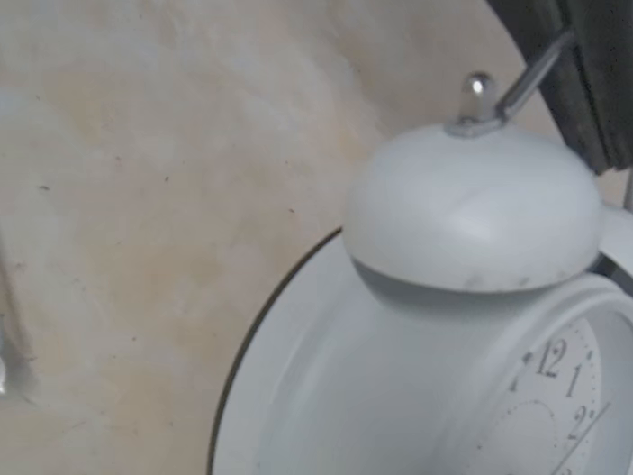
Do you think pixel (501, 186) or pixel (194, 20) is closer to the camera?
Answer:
pixel (501, 186)
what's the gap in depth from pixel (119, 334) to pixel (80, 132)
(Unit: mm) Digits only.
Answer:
28
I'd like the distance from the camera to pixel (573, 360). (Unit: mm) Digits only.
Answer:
115
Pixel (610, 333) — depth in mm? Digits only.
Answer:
119
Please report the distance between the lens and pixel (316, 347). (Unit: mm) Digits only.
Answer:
108
